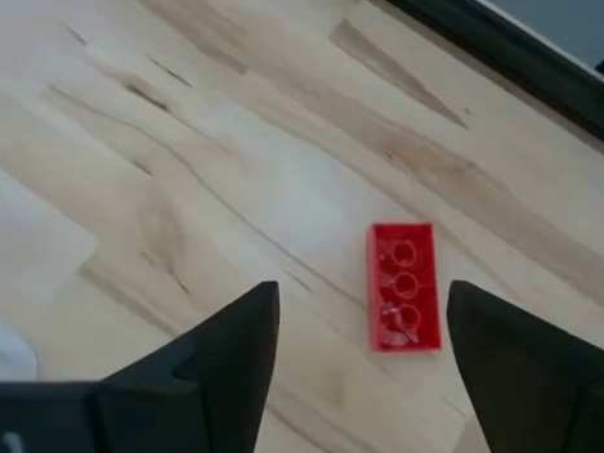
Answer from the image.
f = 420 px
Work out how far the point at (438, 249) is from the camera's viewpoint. 237 millimeters.
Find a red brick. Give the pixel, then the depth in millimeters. (405, 301), 208 millimeters
